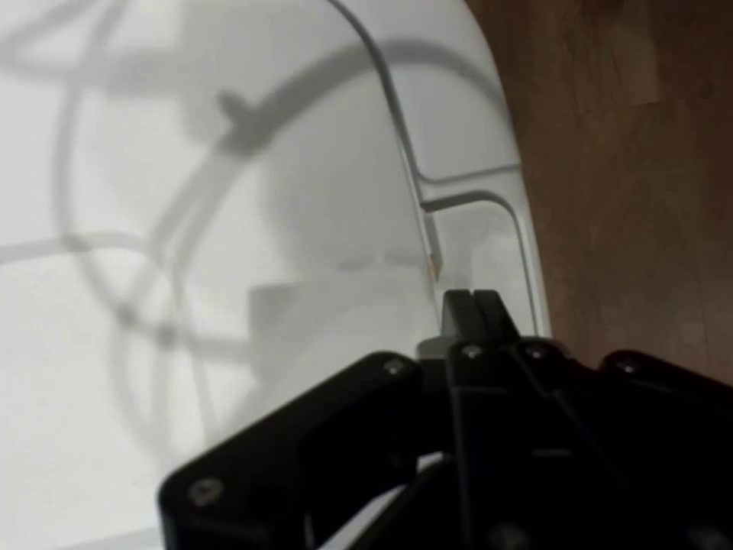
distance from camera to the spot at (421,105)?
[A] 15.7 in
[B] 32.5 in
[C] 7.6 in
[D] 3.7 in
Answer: [C] 7.6 in
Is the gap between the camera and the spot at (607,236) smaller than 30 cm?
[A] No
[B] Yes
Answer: [A] No
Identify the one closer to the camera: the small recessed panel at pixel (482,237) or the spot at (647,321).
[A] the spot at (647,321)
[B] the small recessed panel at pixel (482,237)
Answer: [B] the small recessed panel at pixel (482,237)
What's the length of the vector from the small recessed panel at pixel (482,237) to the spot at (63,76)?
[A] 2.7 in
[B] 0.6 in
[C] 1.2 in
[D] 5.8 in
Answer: [D] 5.8 in
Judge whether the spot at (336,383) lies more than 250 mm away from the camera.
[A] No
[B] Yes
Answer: [A] No
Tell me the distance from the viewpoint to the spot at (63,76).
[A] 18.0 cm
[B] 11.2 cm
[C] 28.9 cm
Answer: [A] 18.0 cm
